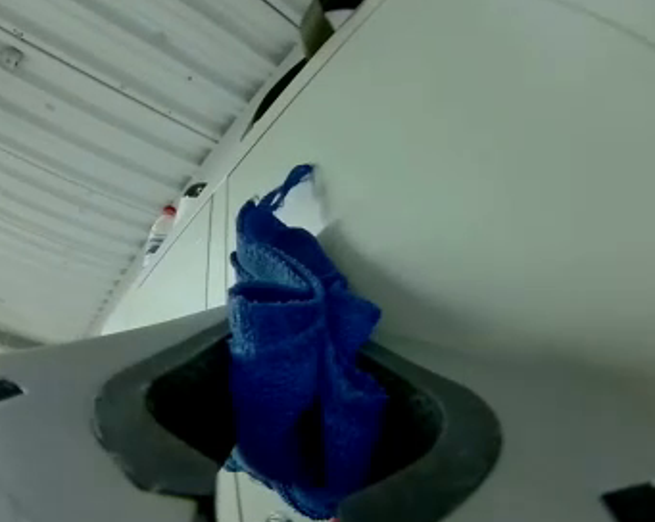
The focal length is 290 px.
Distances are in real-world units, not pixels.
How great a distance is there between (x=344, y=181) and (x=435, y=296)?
3.20 inches

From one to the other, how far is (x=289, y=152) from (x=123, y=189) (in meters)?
1.785

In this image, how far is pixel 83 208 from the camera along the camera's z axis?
1531 mm

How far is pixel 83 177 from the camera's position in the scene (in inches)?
52.77

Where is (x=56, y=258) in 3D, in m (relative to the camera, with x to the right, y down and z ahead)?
(-2.191, 0.127, 1.877)

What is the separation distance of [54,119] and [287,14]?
4.291 feet

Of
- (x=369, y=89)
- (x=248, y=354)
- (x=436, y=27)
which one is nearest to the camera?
(x=248, y=354)

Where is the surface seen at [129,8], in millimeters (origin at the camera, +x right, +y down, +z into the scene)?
(-809, -961, 715)

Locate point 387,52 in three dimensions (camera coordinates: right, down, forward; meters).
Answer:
(0.042, -0.131, 0.153)

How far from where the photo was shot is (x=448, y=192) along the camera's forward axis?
0.113m

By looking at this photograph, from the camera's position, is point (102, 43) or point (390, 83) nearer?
point (390, 83)

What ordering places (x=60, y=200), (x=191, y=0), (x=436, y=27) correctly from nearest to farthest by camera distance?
(x=436, y=27), (x=191, y=0), (x=60, y=200)

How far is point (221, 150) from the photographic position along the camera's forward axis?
135.4 centimetres

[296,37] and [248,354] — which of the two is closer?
[248,354]

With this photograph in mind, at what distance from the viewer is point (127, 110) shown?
3.581 ft

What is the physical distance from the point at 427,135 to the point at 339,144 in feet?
0.202

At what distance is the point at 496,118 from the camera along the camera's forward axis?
3.95 inches

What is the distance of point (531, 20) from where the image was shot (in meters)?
0.087

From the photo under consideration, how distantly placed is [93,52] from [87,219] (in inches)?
47.21

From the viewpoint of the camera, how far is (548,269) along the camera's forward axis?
0.084 m

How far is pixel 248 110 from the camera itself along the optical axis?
4.065 feet

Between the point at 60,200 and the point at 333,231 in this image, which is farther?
the point at 60,200

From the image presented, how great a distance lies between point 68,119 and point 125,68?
18.20 inches
